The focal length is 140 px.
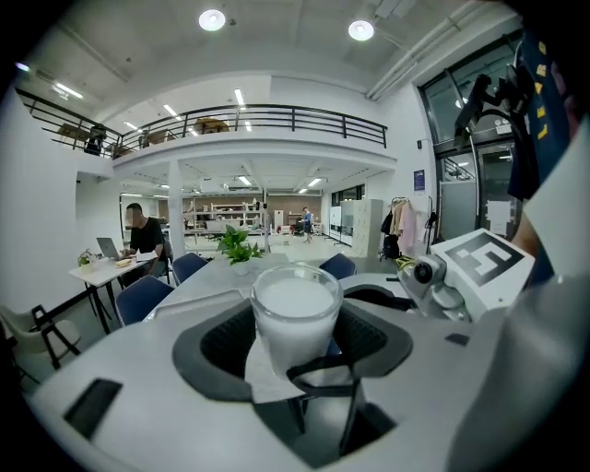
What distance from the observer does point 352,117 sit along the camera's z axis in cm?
289.0

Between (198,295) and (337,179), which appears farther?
(337,179)

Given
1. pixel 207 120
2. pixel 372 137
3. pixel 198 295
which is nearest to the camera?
pixel 198 295

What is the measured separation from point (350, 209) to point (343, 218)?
0.606 meters

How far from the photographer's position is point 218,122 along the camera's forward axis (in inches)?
98.83

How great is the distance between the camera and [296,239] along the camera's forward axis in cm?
586.0

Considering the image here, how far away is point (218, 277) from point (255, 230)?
2308 millimetres

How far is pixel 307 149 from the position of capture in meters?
2.690

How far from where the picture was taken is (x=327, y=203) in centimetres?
598.7

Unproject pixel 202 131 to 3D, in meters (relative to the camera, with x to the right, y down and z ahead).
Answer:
(-2.243, -2.466, 2.550)

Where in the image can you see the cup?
(295, 308)

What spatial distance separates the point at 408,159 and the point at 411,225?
163.1 centimetres

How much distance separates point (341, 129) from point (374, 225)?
275.9cm

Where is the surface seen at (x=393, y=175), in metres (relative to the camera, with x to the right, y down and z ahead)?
(2.671, -1.564, 3.174)

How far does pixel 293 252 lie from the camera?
4605 mm

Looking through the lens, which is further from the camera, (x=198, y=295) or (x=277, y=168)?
(x=277, y=168)

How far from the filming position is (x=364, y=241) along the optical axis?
12.982ft

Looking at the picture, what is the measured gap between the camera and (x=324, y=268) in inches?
42.45
